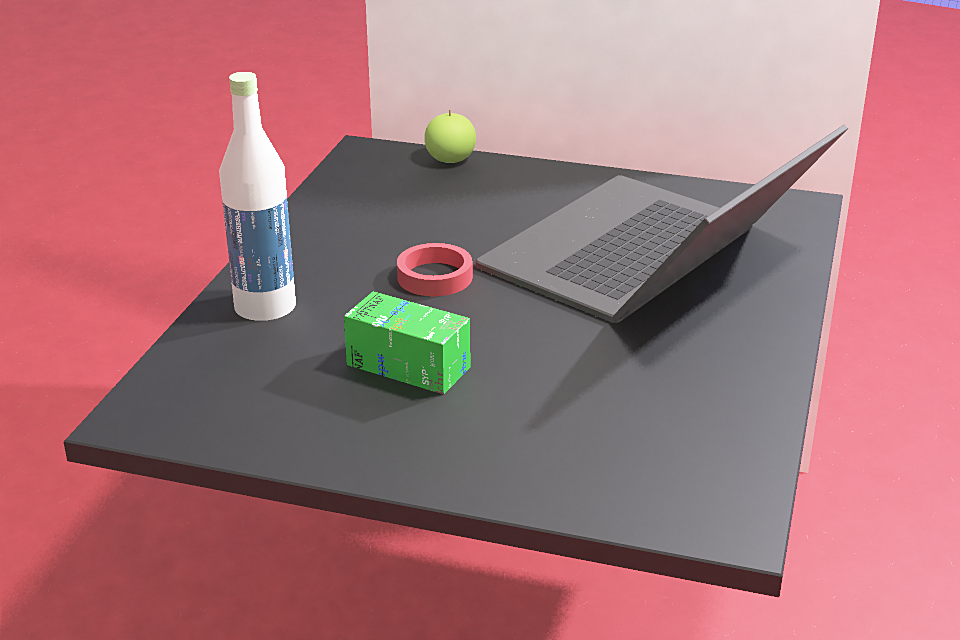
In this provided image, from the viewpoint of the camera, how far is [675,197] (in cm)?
194.8

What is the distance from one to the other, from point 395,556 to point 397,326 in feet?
2.545

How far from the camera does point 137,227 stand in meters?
3.203

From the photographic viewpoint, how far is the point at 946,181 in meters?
3.396

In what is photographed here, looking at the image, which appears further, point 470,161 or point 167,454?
point 470,161

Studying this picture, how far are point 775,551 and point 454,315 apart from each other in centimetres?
45.6

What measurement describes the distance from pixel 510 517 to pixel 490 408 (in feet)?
0.618

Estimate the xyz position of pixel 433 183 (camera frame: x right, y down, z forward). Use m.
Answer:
(-0.068, -0.199, 2.016)

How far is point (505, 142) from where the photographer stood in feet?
7.390

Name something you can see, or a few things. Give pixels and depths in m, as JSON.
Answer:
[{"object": "box", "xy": [407, 342], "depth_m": 1.543}, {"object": "bottle", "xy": [255, 212], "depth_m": 1.615}]

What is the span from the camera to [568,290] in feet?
5.669

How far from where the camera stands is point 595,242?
1.833m

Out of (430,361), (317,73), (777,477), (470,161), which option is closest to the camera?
(777,477)

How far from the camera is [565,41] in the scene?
7.004 ft

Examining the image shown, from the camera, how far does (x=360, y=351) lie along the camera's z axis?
5.200ft

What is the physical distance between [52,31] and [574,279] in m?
3.083

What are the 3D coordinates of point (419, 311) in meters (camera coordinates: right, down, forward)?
(-0.069, -0.010, 1.578)

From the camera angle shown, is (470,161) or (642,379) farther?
(470,161)
